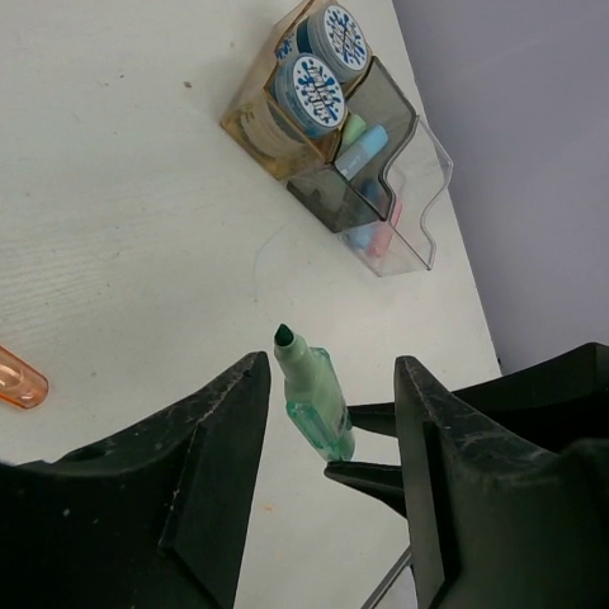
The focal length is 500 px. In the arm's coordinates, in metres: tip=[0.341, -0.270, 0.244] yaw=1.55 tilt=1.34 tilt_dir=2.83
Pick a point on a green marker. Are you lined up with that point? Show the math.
Green marker: at (316, 406)
Going straight down, the gripper lands at: (298, 370)
Error right in the picture ≈ 0.019 m
Error up in the picture ≈ -0.009 m
Picture right, in the arm's axes = (cos(yaw), sin(yaw)) = (cos(1.55), sin(1.55)) = (0.021, 1.000)
Picture up, in the arm's axes = (-sin(yaw), cos(yaw)) = (-1.000, 0.021)
Move = error right × picture right + error up × picture up = 0.019 × (0.021, 1.000) + (-0.009) × (-1.000, 0.021) = (0.009, 0.019) m
New position = tip + move = (0.341, -0.270) + (0.009, 0.019) = (0.350, -0.251) m
Length of the move = √(0.009² + 0.019²) = 0.021 m
Lined up (within 0.02 m)? 0.021 ≥ 0.02, so no
